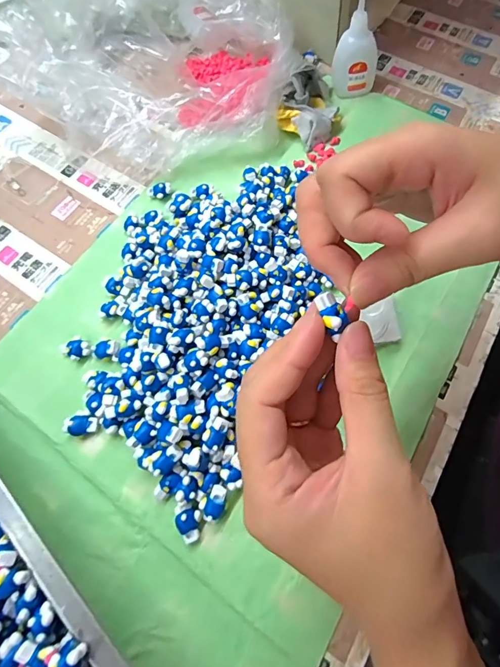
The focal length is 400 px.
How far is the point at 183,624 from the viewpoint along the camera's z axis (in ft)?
0.912

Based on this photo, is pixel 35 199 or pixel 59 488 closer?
pixel 59 488

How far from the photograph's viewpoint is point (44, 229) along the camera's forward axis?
14.40 inches

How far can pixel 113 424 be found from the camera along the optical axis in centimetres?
30.4

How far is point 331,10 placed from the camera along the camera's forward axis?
1.106 feet

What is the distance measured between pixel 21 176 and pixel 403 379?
15.37 inches

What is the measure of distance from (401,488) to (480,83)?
1.372 ft

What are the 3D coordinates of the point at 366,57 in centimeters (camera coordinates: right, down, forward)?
(11.3, -26.8, 32.6)

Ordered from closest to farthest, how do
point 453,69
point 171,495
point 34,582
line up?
1. point 34,582
2. point 171,495
3. point 453,69

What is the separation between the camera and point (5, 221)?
372 mm

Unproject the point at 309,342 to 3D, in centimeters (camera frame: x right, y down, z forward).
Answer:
(2.6, 0.1, 16.5)

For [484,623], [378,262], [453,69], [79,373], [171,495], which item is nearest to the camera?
[378,262]

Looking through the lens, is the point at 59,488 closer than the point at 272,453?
No

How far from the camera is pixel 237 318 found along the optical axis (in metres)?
0.299

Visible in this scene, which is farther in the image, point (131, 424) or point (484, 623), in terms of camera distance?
point (131, 424)

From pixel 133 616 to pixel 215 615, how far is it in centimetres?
4.8

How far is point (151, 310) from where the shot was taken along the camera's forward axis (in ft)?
0.986

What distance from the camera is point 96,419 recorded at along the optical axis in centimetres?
31.0

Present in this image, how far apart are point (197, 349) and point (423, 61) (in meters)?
0.389

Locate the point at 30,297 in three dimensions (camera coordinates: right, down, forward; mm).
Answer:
(-176, -37, 350)

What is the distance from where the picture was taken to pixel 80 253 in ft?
1.162

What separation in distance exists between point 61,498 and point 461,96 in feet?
1.592

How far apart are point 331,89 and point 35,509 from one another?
42.8 cm
